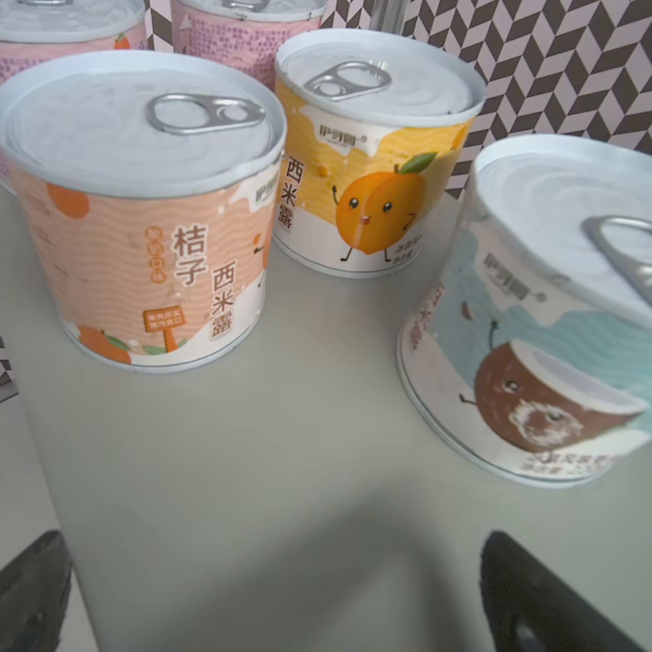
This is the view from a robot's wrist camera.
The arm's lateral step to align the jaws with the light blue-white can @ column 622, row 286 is 7 cm to the right.
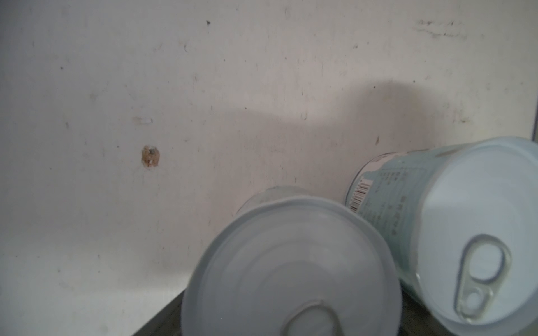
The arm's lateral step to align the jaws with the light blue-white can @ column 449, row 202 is 6 cm to the right.
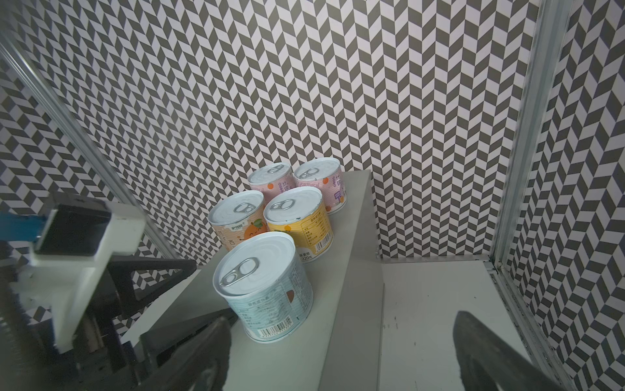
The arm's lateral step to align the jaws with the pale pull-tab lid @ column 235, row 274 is 8 cm to the left.
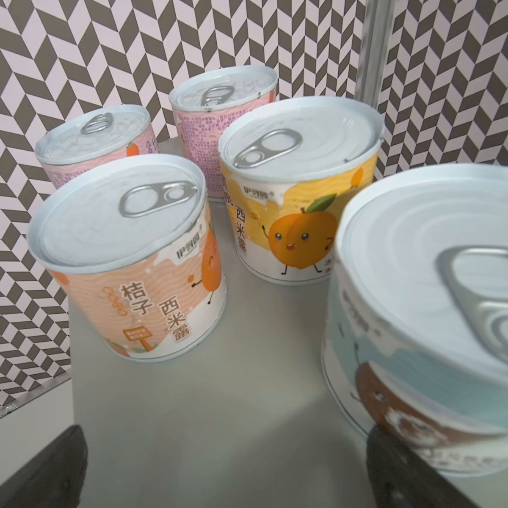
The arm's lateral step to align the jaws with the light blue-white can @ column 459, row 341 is 5 cm to the right.
